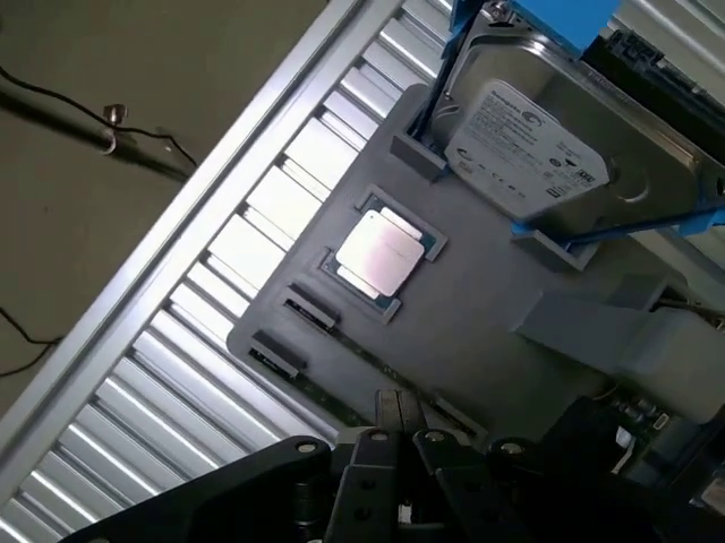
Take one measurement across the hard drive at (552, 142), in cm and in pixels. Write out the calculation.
Physical size ≈ 9.6 cm
Edges: (453, 72), (660, 219)
Apparent size = √((660 - 453)² + (219 - 72)²) = 254 px
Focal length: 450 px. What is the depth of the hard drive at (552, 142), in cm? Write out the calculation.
Distance = focal length · physical size / apparent size = 450 · 9.6 / 254 = 17.0 cm
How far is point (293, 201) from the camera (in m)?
0.28
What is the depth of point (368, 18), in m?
0.28
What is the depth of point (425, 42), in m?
0.28
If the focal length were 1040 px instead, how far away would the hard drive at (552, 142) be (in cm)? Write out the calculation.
Distance = focal length · physical size / apparent size = 1040 · 9.6 / 254 = 39.3 cm
